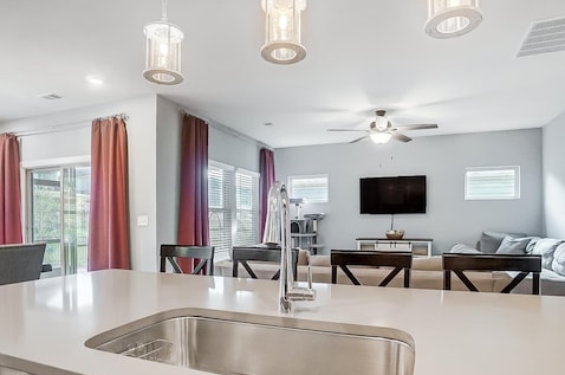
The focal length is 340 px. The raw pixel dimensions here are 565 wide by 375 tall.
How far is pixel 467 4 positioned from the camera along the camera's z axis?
1.06 meters

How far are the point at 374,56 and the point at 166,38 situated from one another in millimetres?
2075

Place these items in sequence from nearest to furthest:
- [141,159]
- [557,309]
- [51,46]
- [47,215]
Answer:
[557,309] → [51,46] → [141,159] → [47,215]

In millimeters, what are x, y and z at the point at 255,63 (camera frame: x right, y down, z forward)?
(-236, -1120, 3204)

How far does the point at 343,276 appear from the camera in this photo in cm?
282

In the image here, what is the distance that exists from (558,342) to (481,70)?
3156 mm

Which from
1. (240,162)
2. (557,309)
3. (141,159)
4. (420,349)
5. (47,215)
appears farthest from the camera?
(240,162)

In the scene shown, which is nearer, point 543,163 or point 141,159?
point 141,159

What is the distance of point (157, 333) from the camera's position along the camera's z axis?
3.66 ft

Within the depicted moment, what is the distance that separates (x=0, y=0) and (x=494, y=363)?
124 inches

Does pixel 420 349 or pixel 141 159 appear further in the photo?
pixel 141 159

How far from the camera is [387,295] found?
4.31 ft

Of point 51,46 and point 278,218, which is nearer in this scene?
point 278,218

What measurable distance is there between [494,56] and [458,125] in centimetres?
260

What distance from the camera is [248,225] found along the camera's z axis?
20.6ft

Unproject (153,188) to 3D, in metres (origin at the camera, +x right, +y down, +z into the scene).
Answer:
(-1.48, 0.02, 4.01)

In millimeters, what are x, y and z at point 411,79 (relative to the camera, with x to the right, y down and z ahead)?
(1326, -1089, 3529)

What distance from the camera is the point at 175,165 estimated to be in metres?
4.35

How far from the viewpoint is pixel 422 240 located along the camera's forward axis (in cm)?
592

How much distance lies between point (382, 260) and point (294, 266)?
47 cm

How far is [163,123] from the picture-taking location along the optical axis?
415 centimetres

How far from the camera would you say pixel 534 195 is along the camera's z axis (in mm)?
5502

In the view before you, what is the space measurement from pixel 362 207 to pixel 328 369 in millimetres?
5632
